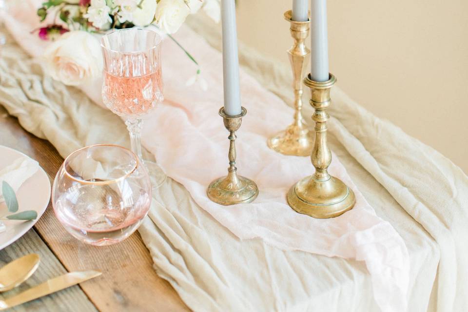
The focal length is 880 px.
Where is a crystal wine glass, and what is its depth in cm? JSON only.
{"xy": [133, 82], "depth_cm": 99.3}
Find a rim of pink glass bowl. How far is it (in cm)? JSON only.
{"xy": [107, 181], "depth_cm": 85.8}
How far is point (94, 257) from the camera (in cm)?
91.7
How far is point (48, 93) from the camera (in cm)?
123.0
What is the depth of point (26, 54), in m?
1.327
